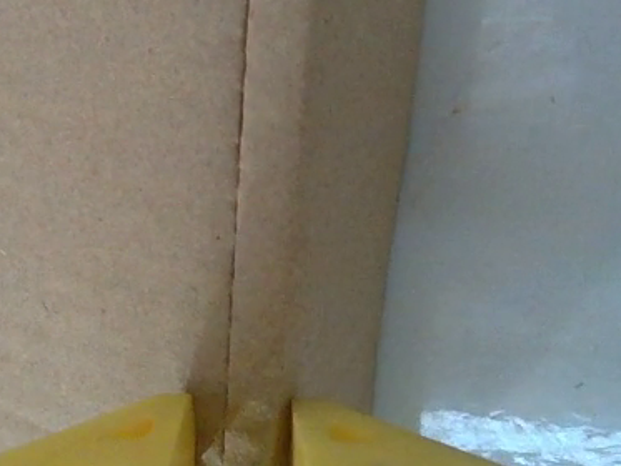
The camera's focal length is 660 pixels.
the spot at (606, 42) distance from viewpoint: 103 millimeters
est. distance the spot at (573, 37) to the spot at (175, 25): 63 millimeters
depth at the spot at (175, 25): 77 millimeters
